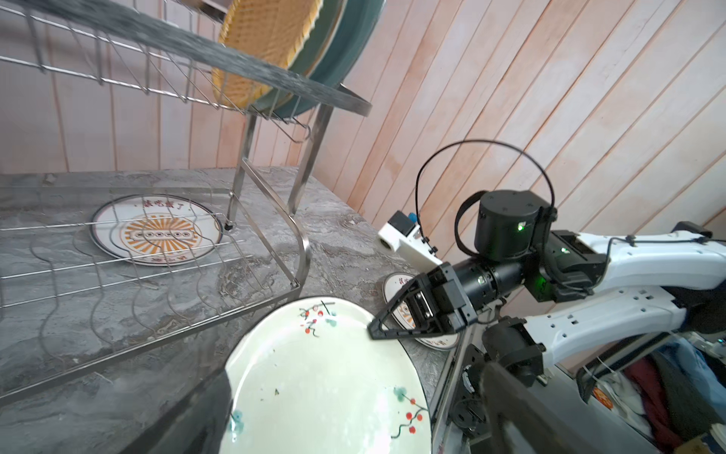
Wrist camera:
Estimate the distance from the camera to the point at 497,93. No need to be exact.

Around 0.65 meters.

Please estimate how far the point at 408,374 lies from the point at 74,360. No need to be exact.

It's about 0.36 meters.

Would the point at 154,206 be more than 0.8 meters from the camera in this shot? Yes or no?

no

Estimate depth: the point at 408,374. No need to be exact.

Roughly 0.27 meters from the viewpoint.

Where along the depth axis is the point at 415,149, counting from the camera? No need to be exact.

Estimated at 0.78 meters.

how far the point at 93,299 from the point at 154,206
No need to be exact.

Somewhere around 0.20 meters.

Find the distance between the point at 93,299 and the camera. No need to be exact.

0.32 meters from the camera.

